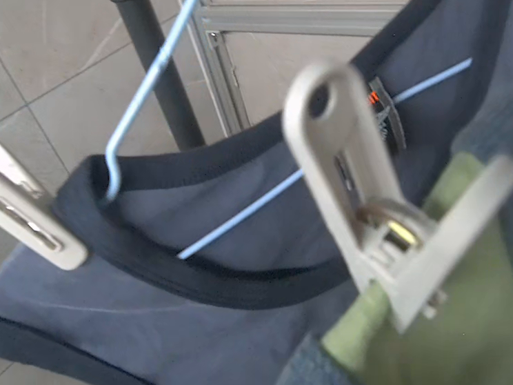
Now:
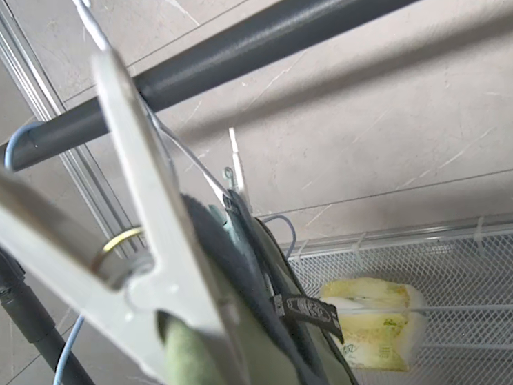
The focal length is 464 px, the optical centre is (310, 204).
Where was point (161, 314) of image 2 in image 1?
moved
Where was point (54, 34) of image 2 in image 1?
out of view
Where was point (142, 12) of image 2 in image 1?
out of view
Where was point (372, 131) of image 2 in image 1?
out of view
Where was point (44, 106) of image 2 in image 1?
out of view
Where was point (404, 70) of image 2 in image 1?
out of view
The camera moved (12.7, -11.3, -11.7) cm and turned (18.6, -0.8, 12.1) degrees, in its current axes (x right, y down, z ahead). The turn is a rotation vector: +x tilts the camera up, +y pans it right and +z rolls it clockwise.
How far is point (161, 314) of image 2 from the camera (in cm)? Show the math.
Match in image 1: it moved, so can't triangulate
Depth ≈ 8.6 cm
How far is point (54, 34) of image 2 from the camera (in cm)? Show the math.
Match in image 1: out of view, so can't triangulate
Depth ≈ 69.0 cm
